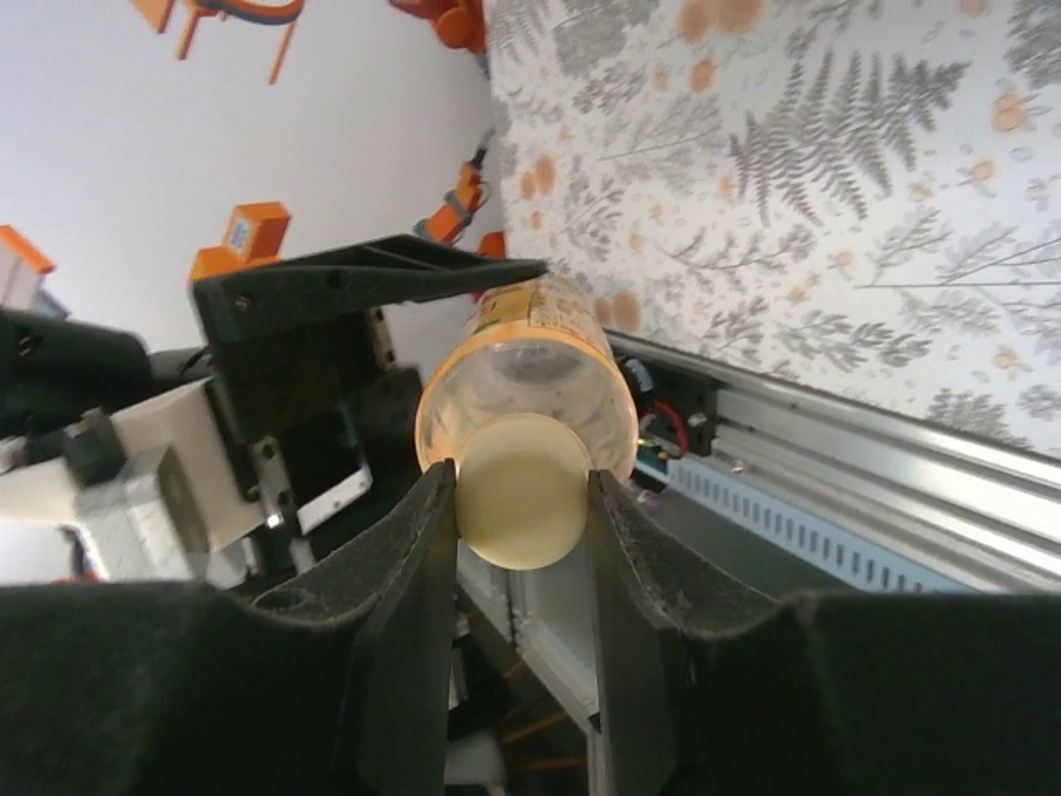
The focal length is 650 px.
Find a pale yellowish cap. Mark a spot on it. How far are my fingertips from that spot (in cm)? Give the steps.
Where the fingertips would meet: pixel (526, 479), depth ≈ 14.9 cm
Pale yellowish cap: pixel (523, 491), depth ≈ 14.2 cm
Ahead = object depth - fingertip depth = 14.2 - 14.9 = -0.7 cm
Right of the fingertips ≈ -0.1 cm
Down from the fingertips ≈ 0.2 cm
Straight-line distance = √(ahead² + right² + down²) = √((-0.7)² + (-0.1)² + 0.2²) = 0.7 cm
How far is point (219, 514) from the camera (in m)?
0.246
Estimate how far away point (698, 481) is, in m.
0.575
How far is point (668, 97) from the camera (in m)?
0.498
